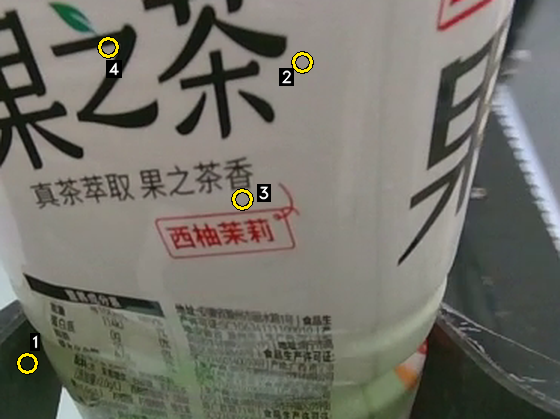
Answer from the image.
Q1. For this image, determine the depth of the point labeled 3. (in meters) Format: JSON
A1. {"value_m": 0.077}

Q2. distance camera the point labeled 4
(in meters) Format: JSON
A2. {"value_m": 0.065}

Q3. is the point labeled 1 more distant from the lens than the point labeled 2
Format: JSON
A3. {"value": true}

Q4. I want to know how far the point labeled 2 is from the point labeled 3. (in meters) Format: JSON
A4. {"value_m": 0.020}

